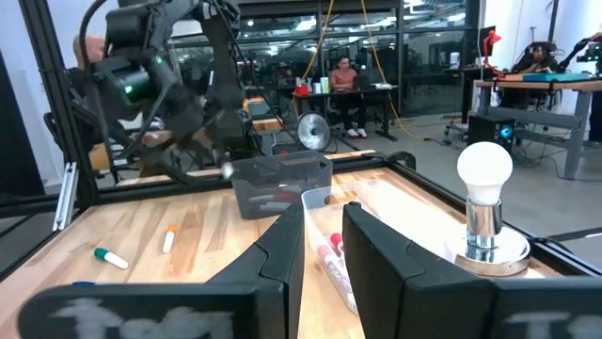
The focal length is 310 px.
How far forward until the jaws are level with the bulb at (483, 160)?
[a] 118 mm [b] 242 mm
[b] 242 mm
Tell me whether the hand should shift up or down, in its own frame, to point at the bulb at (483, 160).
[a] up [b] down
[b] down
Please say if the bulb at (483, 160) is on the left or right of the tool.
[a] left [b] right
[b] right
